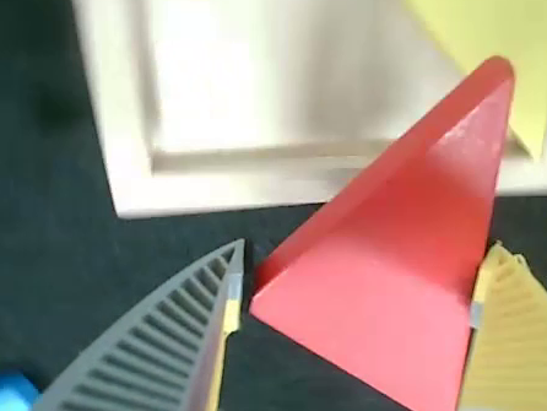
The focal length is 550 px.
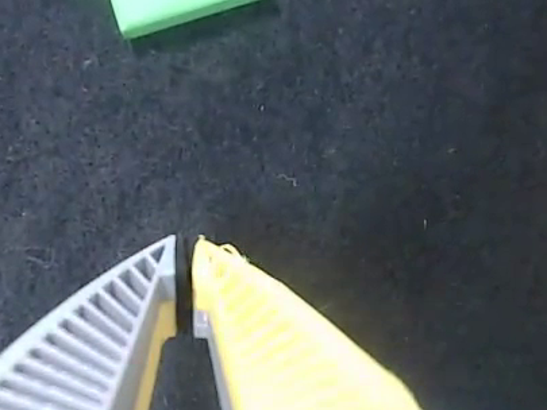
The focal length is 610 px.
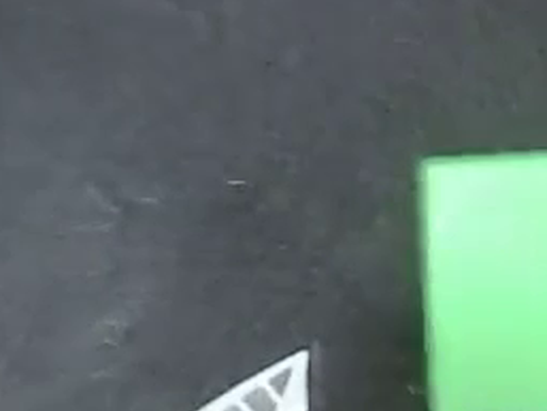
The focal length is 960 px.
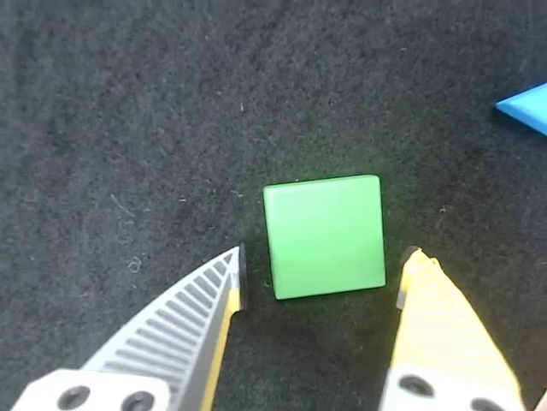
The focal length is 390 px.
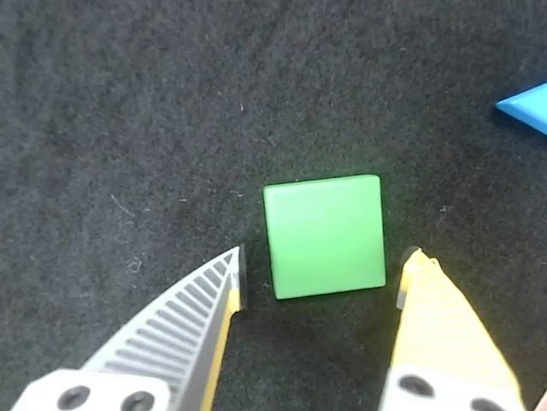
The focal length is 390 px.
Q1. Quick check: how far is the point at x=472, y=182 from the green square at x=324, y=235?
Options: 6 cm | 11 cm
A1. 6 cm

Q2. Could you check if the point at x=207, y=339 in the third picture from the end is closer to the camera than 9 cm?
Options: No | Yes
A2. No

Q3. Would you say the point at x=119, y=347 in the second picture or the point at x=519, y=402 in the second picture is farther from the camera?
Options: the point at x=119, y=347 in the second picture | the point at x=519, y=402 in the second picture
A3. the point at x=519, y=402 in the second picture

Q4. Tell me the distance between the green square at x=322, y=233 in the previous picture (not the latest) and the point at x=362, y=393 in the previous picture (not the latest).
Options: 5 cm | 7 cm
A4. 7 cm

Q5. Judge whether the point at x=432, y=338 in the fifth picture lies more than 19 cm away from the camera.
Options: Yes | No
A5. No

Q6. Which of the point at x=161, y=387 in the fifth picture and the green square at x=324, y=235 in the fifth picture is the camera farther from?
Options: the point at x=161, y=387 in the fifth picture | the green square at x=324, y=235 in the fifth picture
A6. the green square at x=324, y=235 in the fifth picture

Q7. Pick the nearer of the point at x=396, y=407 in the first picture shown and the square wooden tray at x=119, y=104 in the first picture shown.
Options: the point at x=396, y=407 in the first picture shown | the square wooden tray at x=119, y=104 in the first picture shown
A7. the square wooden tray at x=119, y=104 in the first picture shown

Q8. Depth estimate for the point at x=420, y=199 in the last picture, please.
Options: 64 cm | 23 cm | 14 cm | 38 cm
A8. 14 cm

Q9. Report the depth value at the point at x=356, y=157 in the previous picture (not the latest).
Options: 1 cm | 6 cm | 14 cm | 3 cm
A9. 14 cm

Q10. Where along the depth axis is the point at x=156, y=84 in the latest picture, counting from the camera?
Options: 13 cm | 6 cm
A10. 13 cm

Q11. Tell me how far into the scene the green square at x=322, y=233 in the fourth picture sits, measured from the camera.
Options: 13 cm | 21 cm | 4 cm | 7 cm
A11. 13 cm

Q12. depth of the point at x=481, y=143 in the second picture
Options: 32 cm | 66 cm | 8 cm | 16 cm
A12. 16 cm

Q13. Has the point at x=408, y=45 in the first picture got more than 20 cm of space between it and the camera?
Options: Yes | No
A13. No

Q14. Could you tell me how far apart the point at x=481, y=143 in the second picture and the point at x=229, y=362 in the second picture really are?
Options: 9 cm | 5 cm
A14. 9 cm

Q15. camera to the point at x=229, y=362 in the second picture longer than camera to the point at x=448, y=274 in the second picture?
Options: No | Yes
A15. No

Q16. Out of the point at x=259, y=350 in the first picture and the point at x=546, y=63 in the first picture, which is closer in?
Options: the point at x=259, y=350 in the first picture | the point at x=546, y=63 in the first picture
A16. the point at x=546, y=63 in the first picture

